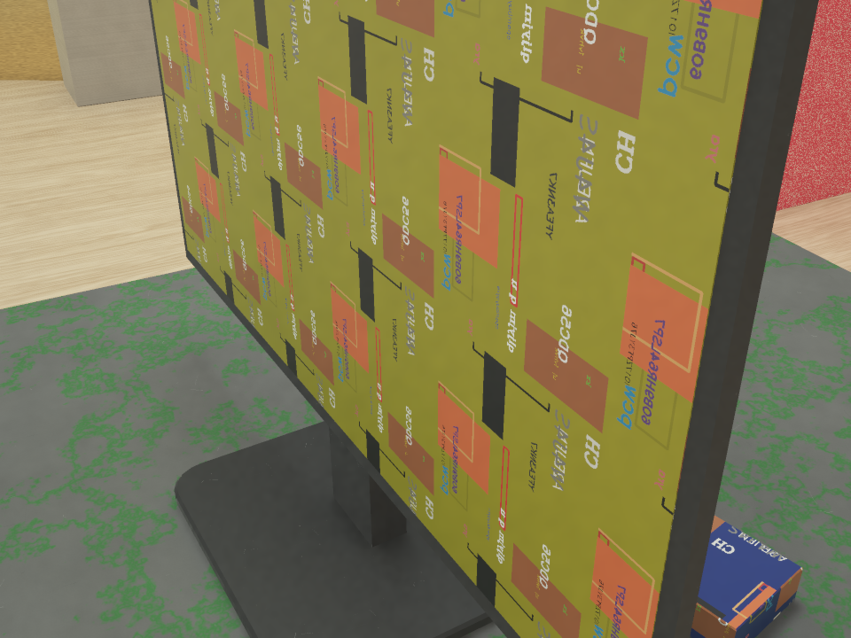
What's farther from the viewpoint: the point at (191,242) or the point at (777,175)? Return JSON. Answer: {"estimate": "point at (191,242)"}
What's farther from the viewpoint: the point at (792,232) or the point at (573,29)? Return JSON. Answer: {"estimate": "point at (792,232)"}
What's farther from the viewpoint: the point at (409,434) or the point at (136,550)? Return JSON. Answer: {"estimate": "point at (136,550)"}
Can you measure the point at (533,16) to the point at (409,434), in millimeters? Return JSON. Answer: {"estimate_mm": 233}
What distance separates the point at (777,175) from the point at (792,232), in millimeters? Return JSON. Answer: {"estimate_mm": 2447}
